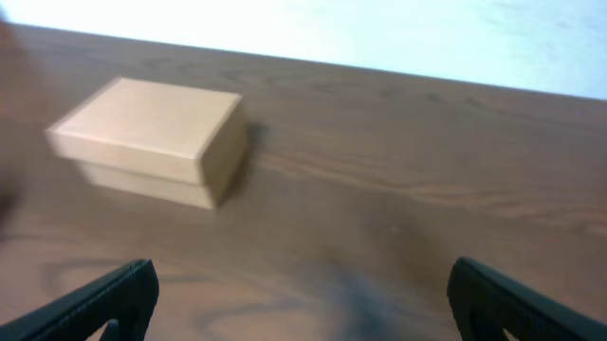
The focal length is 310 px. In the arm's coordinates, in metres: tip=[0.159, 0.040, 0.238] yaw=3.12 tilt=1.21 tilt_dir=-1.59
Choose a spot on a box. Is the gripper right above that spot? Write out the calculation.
Box: at (153, 137)
Going straight down, the gripper lands: below the picture
Error right in the picture ≈ -0.178 m
Error up in the picture ≈ 0.238 m
Picture right, in the arm's axes = (cos(yaw), sin(yaw)) = (cos(3.12), sin(3.12)) = (-1.000, 0.022)
Picture up, in the arm's axes = (-sin(yaw), cos(yaw)) = (-0.022, -1.000)
Move = error right × picture right + error up × picture up = -0.178 × (-1.000, 0.022) + 0.238 × (-0.022, -1.000) = (0.173, -0.242) m
Target = tip + move = (0.159, 0.040) + (0.173, -0.242) = (0.332, -0.202) m
Length of the move = √(0.173² + (-0.242)²) = 0.297 m
Lined up (within 0.02 m)? 0.297 ≥ 0.02, so no
